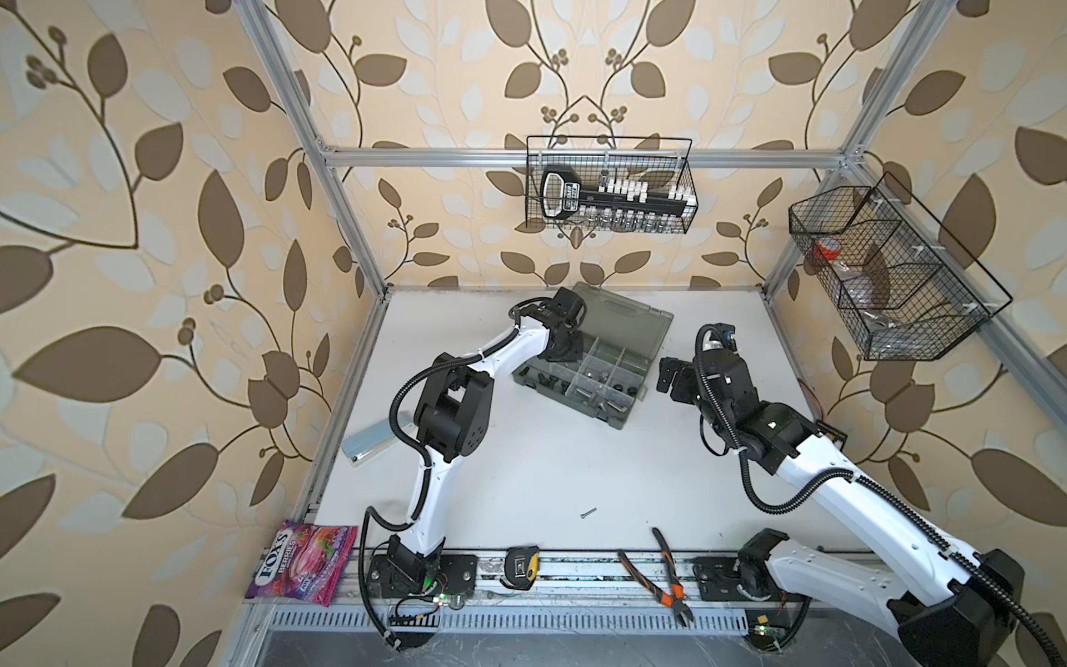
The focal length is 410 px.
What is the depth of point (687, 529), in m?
0.807
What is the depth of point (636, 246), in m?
1.150
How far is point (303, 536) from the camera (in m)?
0.781
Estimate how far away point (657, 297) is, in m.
1.206
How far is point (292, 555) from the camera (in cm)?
75.3
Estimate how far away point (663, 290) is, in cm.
124.0
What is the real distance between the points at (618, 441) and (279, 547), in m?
0.702
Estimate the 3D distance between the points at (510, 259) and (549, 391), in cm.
41.9
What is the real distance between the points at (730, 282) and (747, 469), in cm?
86.1
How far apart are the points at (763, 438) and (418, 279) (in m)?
1.033
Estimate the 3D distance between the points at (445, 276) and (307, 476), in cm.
62.7
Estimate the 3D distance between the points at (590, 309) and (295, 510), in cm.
85.6
